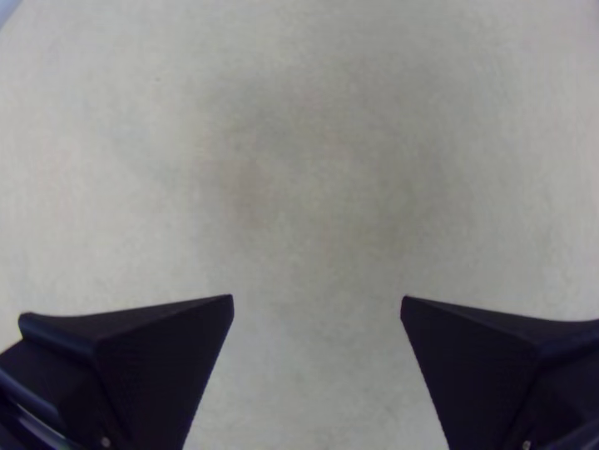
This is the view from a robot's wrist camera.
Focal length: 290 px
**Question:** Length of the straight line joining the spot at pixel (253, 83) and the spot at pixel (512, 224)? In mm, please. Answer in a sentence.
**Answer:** I'd say 191 mm.

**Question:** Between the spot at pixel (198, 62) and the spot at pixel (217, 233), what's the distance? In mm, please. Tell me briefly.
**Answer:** Around 102 mm, point to point.

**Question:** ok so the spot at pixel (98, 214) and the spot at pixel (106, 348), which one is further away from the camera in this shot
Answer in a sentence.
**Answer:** The spot at pixel (98, 214) is more distant.

